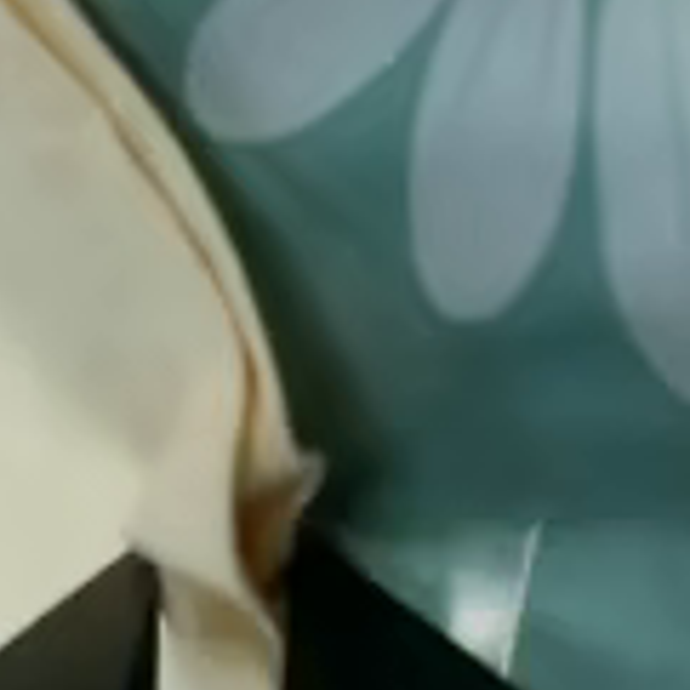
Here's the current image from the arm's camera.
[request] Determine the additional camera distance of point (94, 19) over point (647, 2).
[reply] Approximately 2.5 centimetres.
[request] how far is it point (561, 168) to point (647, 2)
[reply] Approximately 1.7 centimetres.
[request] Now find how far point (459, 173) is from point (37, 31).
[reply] Approximately 4.3 centimetres.
